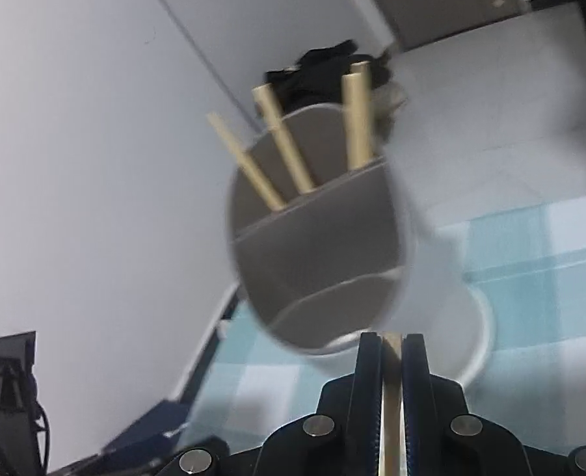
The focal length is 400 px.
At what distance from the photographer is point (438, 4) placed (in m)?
2.061

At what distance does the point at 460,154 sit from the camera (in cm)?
118.3

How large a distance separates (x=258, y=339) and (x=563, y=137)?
1.026 metres

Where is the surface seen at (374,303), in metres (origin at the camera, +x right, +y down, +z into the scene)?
(0.040, 0.033, 0.196)

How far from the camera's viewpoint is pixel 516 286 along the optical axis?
0.261 meters

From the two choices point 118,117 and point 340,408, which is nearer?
point 340,408

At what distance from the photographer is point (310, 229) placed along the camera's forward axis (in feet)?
0.771

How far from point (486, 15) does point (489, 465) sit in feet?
8.555

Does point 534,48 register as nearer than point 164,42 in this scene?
No

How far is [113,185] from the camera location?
1.043m

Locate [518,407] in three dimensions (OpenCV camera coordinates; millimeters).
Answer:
(132, 106, 200)

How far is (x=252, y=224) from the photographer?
0.823ft

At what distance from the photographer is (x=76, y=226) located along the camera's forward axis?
0.950 meters

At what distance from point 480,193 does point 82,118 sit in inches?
44.54

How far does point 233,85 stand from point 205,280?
28.06 inches

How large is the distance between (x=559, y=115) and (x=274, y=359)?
1154 millimetres

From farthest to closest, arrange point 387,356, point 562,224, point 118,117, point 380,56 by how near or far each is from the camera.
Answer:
point 380,56, point 118,117, point 562,224, point 387,356

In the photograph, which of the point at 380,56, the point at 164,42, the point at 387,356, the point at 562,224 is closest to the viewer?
the point at 387,356

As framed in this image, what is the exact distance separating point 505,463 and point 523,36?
2.129 metres

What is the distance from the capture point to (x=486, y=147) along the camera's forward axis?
1120mm

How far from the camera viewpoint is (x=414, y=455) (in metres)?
0.070

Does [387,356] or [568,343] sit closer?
[387,356]

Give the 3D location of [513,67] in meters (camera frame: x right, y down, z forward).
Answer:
(0.891, -0.737, 1.398)
